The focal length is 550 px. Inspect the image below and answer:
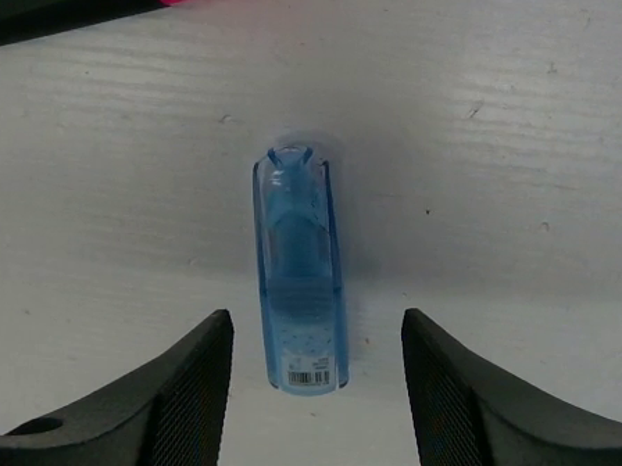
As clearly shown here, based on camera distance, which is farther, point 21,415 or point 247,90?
point 21,415

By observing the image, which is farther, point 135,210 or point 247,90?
point 135,210

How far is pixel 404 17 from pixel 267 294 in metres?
0.08

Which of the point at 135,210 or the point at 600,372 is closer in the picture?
the point at 135,210

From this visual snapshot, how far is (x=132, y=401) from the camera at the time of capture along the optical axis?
0.09 m

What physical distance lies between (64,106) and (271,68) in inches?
2.22

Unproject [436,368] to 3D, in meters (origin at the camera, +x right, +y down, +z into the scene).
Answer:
(0.026, 0.028, 0.110)

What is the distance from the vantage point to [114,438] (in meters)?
0.07

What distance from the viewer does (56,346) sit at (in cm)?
19.2

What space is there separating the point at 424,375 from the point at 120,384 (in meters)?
0.07

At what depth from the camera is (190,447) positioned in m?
0.10

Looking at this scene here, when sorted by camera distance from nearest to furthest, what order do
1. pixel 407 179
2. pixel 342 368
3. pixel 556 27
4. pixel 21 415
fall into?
pixel 556 27 → pixel 407 179 → pixel 342 368 → pixel 21 415

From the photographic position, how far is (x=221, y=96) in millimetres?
142

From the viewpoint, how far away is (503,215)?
0.15 metres

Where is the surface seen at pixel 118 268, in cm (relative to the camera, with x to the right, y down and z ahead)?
(-6.0, 1.1, 17.2)

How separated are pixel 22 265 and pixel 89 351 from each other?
1.52 inches

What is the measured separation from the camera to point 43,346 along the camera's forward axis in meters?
0.19

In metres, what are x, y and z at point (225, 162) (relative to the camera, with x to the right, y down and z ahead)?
(-0.023, -0.019, 0.151)

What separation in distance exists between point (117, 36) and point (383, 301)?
106mm

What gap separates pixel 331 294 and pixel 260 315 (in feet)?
0.11

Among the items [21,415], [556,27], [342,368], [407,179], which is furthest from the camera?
[21,415]

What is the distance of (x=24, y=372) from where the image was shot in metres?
0.20

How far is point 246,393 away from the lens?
7.81 inches
